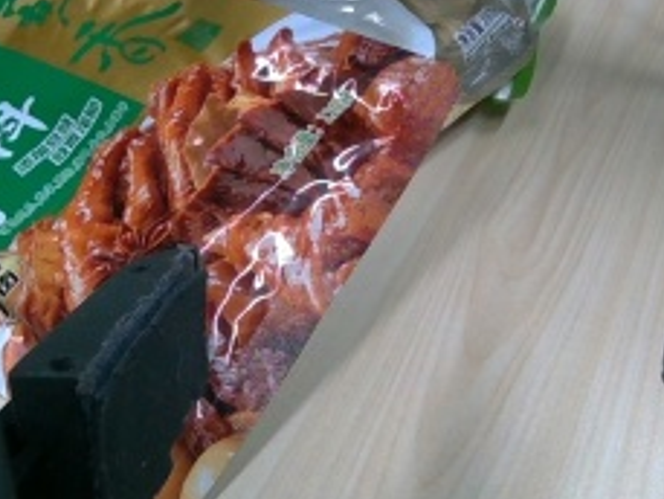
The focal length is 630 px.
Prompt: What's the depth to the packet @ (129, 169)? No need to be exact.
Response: It's about 22 cm away.

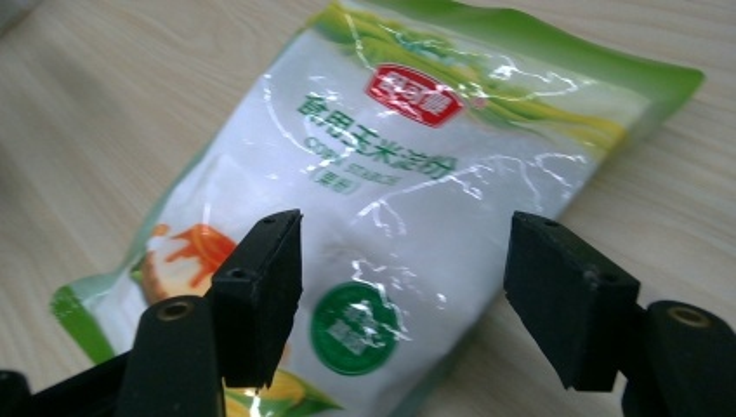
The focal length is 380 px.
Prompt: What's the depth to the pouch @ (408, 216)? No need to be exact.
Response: It's about 12 cm away.

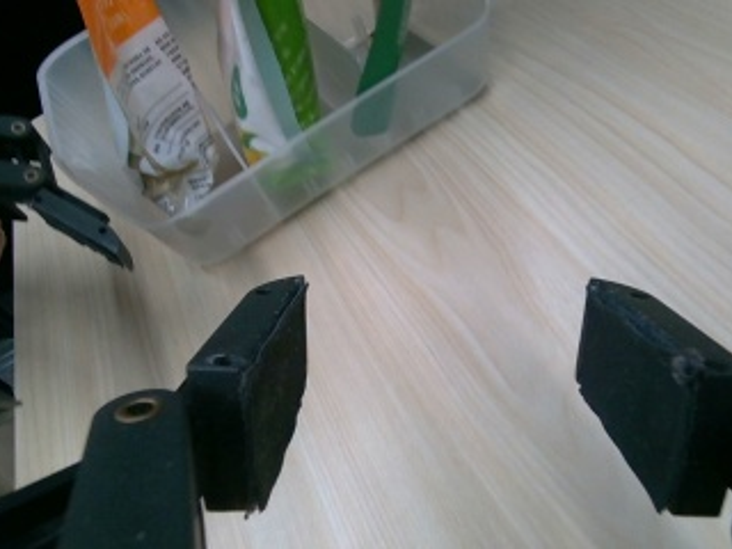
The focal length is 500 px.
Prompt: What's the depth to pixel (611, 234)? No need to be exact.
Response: It's about 23 cm away.

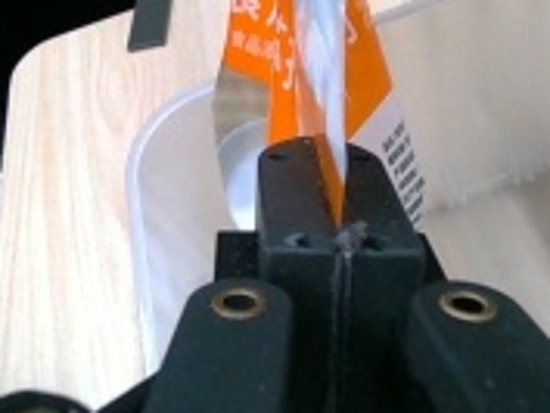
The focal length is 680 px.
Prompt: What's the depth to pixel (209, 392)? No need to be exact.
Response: It's about 6 cm away.

